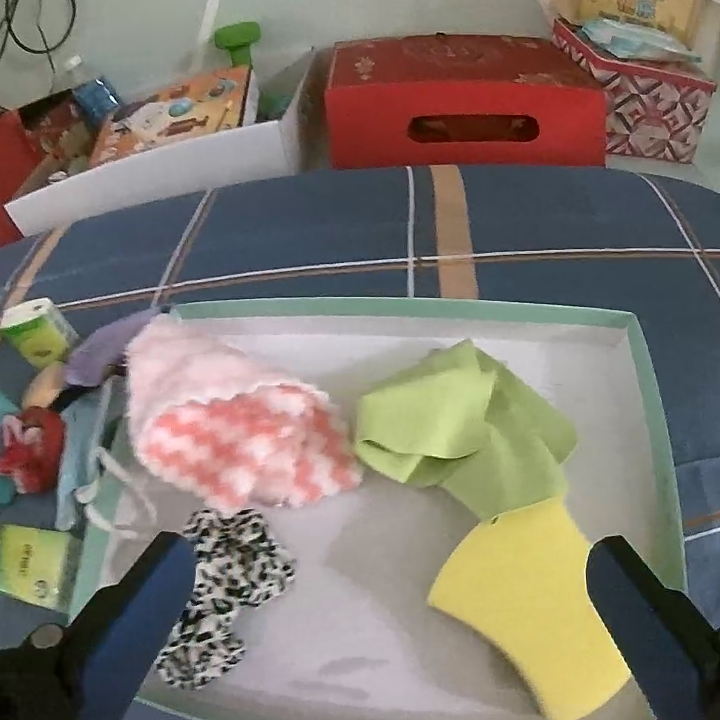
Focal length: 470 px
[request] If you covered the half of the photo that doesn't show the fuzzy black-and-white speckled cloth at x=244, y=568, which half would stay visible, right or left? Return JSON.
[reply] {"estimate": "left"}
[request] Which way should the purple cloth at x=103, y=346 slide to get closer to the centre of the photo, right or left? Return JSON.
[reply] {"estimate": "right"}
